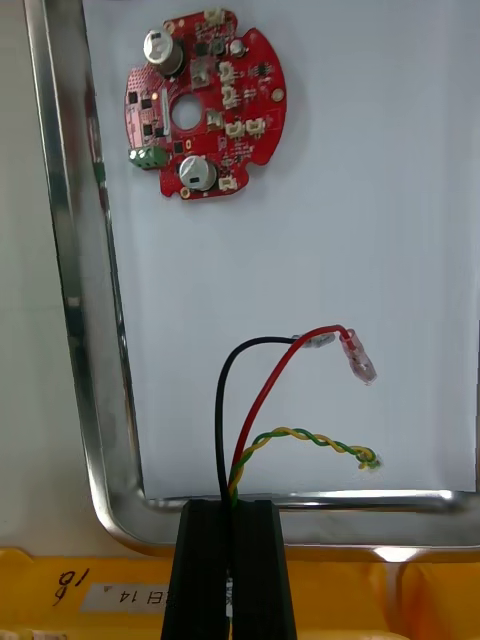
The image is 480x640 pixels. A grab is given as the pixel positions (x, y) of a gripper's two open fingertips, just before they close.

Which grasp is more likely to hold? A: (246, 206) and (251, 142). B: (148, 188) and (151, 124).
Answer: B

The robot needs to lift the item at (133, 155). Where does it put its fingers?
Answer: [[146, 128], [149, 185]]

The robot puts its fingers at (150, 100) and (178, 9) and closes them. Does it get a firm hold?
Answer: Yes

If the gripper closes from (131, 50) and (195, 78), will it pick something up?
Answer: Yes

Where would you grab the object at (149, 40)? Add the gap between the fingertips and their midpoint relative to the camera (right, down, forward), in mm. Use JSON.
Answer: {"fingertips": [[140, 85], [193, 27]], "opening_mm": 39, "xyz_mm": [-34, -136, 202]}

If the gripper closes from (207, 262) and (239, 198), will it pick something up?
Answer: No

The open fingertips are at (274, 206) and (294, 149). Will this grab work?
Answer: No

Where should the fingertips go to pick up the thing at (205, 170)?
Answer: [[184, 208], [216, 142]]

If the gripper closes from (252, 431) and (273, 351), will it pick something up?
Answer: No

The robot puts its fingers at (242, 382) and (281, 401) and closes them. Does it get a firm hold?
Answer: Yes

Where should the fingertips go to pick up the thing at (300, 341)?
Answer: [[239, 402], [303, 376]]

